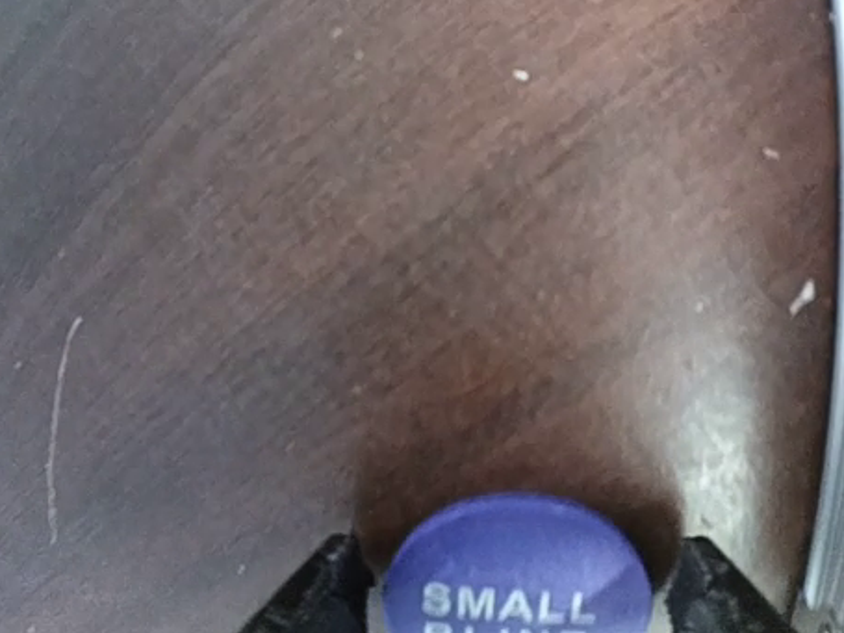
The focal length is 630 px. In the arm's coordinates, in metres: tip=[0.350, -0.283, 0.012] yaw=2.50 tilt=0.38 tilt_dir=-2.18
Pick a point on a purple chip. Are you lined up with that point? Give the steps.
Purple chip: pixel (509, 581)
Where the gripper would land: (518, 571)
Error right in the picture ~ -0.001 m
Error up in the picture ~ 0.002 m
Picture right, in the arm's axes = (cos(yaw), sin(yaw)) = (cos(2.50), sin(2.50)) = (-0.801, 0.598)
Picture up, in the arm's axes = (-sin(yaw), cos(yaw)) = (-0.598, -0.801)
Move = error right * picture right + error up * picture up = -0.001 * (-0.801, 0.598) + 0.002 * (-0.598, -0.801) = (0.000, -0.002) m
Target = tip + move = (0.350, -0.283) + (0.000, -0.002) = (0.350, -0.285) m
Length of the move = sqrt(0.000**2 + (-0.002)**2) = 0.002 m
Lined up (within 0.02 m)? 0.002 < 0.02, so yes
